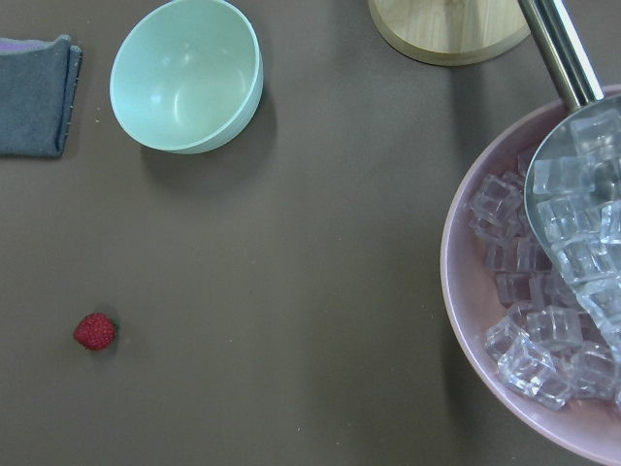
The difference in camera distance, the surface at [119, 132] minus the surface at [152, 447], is 0.063 m.
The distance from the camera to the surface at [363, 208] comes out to 0.365 m.
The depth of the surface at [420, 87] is 0.371 m.
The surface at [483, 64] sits 0.361 m from the camera.
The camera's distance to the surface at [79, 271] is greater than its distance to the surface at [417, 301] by 0.080 m.
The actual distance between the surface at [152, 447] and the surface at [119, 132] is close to 0.290 m.
